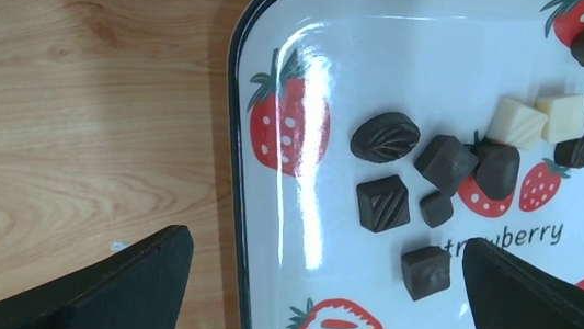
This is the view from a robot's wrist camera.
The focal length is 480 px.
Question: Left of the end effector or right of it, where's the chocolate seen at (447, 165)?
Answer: I'd say right.

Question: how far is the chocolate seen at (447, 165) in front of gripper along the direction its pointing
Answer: Looks like 0.09 m.

